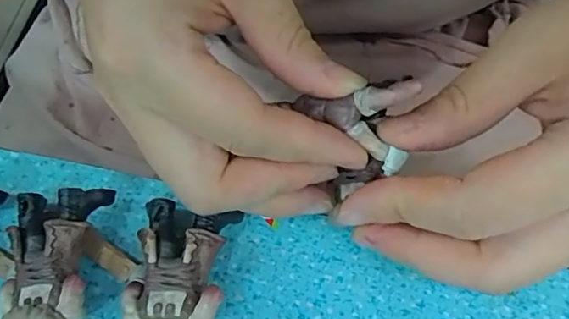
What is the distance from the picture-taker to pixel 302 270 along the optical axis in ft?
0.64

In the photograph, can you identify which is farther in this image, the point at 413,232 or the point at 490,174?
the point at 413,232

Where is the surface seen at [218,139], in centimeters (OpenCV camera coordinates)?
(-2.0, -0.6, 15.5)

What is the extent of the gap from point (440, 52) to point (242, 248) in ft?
0.55

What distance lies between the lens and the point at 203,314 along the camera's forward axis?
0.17 m

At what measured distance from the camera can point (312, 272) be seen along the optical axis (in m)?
0.20

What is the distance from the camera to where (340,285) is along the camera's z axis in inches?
7.58

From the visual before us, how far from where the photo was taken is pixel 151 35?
143 mm

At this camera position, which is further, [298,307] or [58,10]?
[58,10]

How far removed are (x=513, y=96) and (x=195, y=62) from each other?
0.10 metres

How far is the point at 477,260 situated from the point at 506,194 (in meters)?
0.03

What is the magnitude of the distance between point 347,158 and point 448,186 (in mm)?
33

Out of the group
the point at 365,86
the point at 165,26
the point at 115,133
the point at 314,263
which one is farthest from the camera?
the point at 115,133

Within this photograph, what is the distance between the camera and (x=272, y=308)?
0.19m

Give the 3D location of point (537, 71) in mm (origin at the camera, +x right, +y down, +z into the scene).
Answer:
(76, -26, 164)

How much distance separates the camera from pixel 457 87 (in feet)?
0.56

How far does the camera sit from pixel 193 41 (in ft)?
0.48

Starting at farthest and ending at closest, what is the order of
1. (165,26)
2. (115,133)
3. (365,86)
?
(115,133) > (365,86) > (165,26)

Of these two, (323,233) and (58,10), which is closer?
(323,233)

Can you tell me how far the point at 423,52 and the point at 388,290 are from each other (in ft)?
0.51

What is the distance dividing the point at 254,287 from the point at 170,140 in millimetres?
67

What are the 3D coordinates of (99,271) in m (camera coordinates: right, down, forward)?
(-0.070, 0.043, 0.194)

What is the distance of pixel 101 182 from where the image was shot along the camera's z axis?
0.693ft
